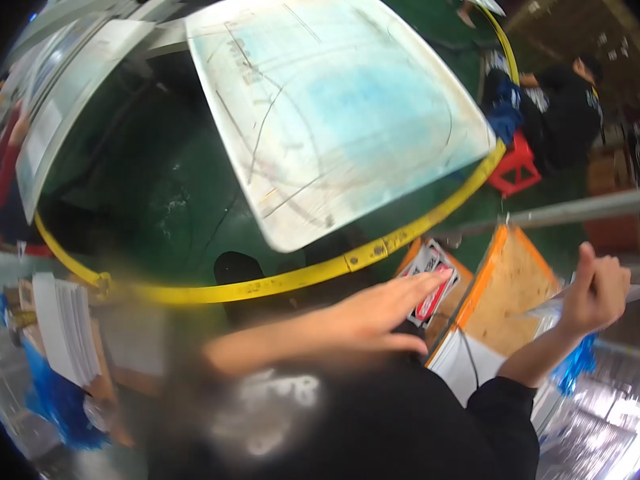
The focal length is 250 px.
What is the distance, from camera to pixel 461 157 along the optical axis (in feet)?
1.493

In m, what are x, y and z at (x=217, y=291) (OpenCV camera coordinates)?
(-0.255, 0.124, 0.560)

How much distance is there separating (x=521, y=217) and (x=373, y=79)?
524 millimetres

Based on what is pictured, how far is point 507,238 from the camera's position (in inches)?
21.57

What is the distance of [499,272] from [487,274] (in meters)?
0.049

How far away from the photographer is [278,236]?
422 millimetres

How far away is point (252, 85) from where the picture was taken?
0.438m

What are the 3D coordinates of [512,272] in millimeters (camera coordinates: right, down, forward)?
(558, 92, 548)

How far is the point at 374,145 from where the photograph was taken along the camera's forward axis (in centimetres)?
44.5

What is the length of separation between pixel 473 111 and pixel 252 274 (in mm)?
886

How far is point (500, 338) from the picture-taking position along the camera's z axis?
1.777 ft

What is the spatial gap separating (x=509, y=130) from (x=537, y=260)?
47.0 centimetres

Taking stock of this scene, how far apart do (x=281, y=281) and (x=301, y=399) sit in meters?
0.373

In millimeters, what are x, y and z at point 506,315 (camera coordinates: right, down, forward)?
(546, 220, 543)

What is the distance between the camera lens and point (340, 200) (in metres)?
0.434

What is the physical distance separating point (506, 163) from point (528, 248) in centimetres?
82.7

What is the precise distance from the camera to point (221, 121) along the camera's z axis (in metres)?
0.432

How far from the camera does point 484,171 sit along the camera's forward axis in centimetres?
62.4
